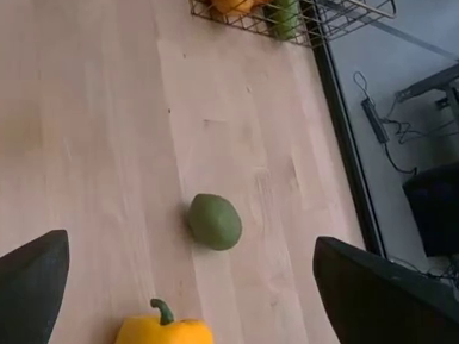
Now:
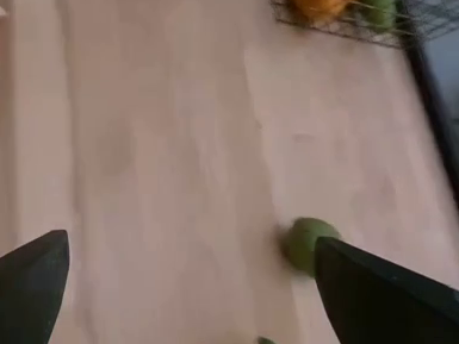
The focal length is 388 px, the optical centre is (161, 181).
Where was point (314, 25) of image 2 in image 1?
[228, 21]
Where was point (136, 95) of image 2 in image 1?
[47, 77]
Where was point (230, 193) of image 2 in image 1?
[137, 171]
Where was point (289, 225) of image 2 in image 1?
[190, 201]
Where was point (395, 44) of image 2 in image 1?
[303, 42]
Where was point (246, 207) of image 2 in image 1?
[152, 184]
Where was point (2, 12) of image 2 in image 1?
out of view
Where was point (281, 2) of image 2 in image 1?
out of view
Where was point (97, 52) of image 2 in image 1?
[8, 34]
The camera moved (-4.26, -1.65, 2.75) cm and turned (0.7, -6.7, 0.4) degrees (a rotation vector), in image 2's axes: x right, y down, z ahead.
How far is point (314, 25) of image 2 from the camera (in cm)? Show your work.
Match in image 1: (228, 21)
Lens distortion: small
Without the rotation = (228, 21) rotated by (-0.7, 6.7, -0.4) degrees = (274, 22)
Disparity in x = 274 - 314 = -40 px
Pixels from centre = 274 - 161 = 113 px
Depth = (focal length × move right - pixels from centre × move ahead) / disparity = (388 × (-4.26) - 113 × 2.75) / (-40) = (-1652.88 - 310.75) / (-40) = -1963.63 / (-40) = 49.1 cm
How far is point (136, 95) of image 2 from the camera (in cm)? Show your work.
Match in image 1: (47, 77)
Lens distortion: small
Without the rotation = (47, 77) rotated by (-0.7, 6.7, -0.4) degrees = (94, 85)
Disparity in x = 94 - 136 = -42 px
Pixels from centre = 94 - 161 = -67 px
Depth = (focal length × move right - pixels from centre × move ahead) / disparity = (388 × (-4.26) - (-67) × 2.75) / (-42) = (-1652.88 - (-184.25)) / (-42) = -1468.63 / (-42) = 35.0 cm
